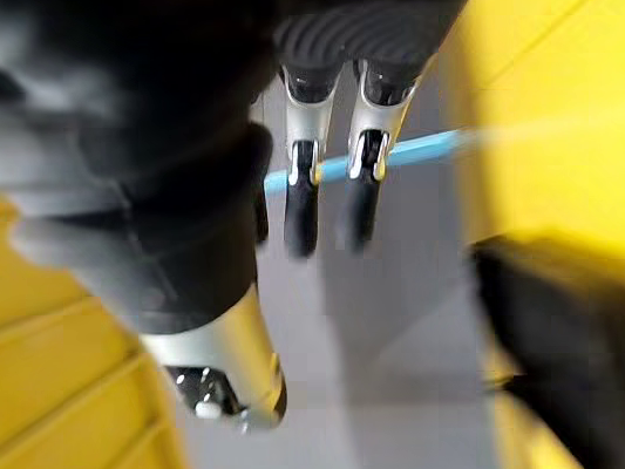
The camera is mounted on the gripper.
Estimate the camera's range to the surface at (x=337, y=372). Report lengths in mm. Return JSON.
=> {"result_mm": 989}
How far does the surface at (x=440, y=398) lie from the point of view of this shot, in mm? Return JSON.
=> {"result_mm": 934}
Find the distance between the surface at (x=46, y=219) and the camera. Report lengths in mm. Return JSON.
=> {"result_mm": 59}
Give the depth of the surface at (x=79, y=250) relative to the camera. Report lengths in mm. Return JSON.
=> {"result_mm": 62}
